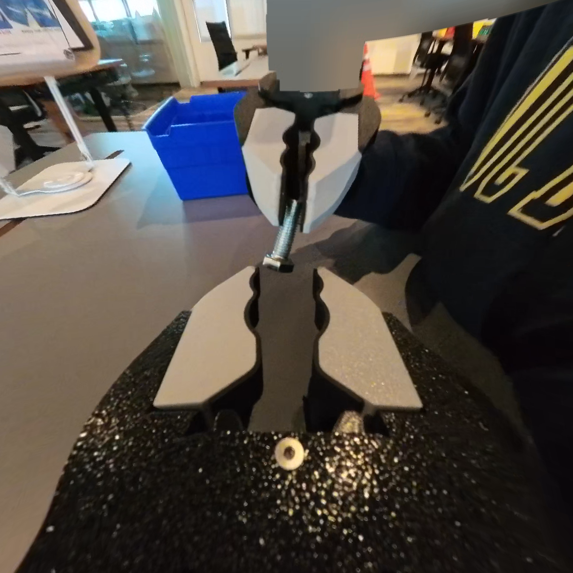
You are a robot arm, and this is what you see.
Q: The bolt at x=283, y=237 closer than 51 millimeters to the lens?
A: No
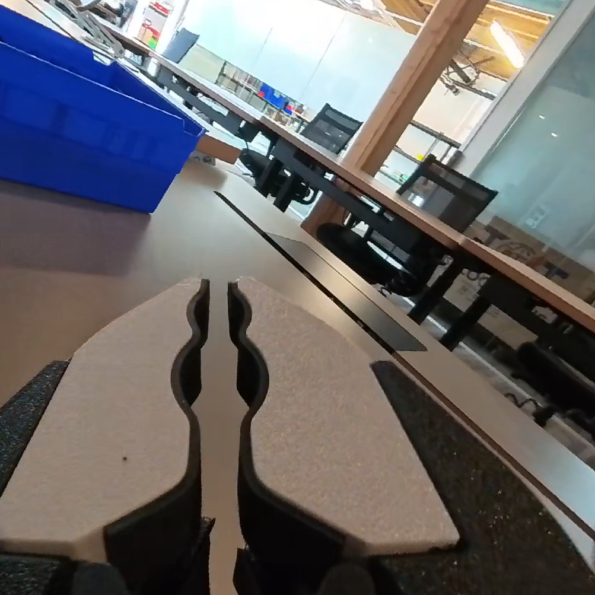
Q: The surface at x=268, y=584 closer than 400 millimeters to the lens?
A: Yes
